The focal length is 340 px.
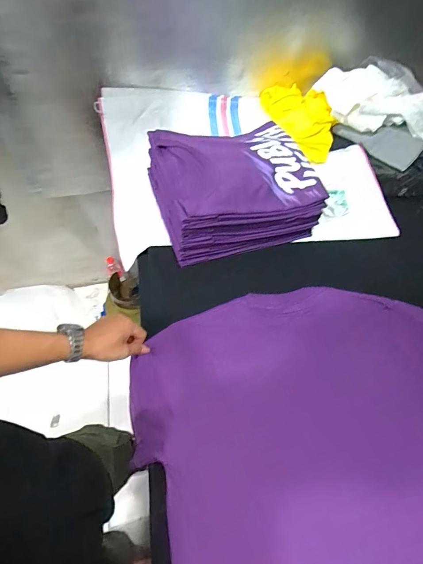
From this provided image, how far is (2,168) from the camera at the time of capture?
3.479 ft

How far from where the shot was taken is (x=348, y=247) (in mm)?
796

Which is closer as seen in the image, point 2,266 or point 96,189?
point 96,189

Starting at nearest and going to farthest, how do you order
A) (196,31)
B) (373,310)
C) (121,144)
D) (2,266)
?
(373,310), (196,31), (121,144), (2,266)

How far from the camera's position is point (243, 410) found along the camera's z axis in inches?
23.74

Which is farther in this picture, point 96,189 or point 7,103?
point 96,189

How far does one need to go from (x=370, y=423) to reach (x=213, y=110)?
3.042ft

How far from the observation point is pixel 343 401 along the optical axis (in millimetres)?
604

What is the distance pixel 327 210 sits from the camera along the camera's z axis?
84.0cm

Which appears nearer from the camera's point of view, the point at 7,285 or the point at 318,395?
the point at 318,395

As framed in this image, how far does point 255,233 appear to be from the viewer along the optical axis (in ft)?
2.390

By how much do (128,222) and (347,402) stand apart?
38.65 inches

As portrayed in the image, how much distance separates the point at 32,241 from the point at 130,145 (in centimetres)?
59.4

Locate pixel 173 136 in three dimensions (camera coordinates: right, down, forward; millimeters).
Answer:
(-83, -315, 739)

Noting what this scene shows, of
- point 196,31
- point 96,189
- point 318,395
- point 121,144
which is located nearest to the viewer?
point 318,395

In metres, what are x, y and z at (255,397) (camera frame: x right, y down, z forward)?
(0.079, 0.207, 0.614)

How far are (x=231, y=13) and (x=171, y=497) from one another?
102.2cm

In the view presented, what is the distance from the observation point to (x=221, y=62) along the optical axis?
0.937 meters

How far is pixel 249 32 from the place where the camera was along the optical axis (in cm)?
88.3

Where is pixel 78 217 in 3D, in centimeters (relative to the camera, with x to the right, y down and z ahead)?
(-49.7, -24.2, 128.1)

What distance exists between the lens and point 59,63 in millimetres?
879

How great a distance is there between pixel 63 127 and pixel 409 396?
1.122 metres

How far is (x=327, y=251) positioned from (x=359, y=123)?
0.377m
